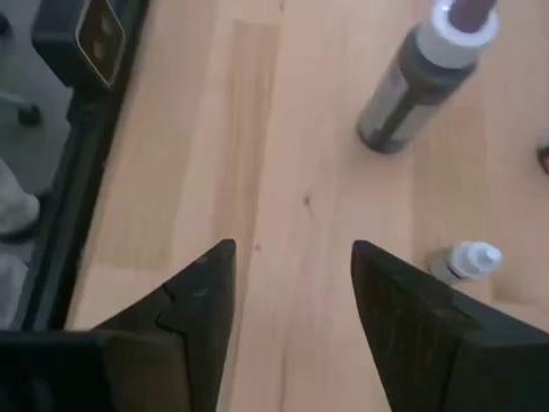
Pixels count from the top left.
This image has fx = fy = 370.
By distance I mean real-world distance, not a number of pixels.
[request] Distance from pixel 408,389 to pixel 296,187?
[reply] From pixel 296,187 to pixel 408,389 it is 15.9 centimetres.
[request] I'd like to know how much farther pixel 271,93 is than pixel 408,389 from where the camera is.
[reply] The range offset of pixel 271,93 beyond pixel 408,389 is 16.8 centimetres.
[request] Looking at this photo, what's the depth of pixel 321,133?
[reply] The distance from the camera to pixel 321,133 is 23.9 centimetres.
[request] Depth to pixel 177,115, please.
[reply] The camera is separated from pixel 177,115 by 23.6 centimetres.
[request] Less than 10 centimetres from the camera: is that where pixel 324,276 is?
[reply] no
[request] So how far away from us is pixel 296,187 in this picture?
[reply] Measured from the camera, pixel 296,187 is 22.7 centimetres away.
[request] Tell me how far into the scene pixel 30,280 sits, measured from the camera.
[reply] As far as I can tell, pixel 30,280 is 19.3 centimetres from the camera.
[request] For the log: distance between pixel 321,133 and pixel 30,280?
[reply] The segment joining pixel 321,133 and pixel 30,280 has a length of 19.0 centimetres.
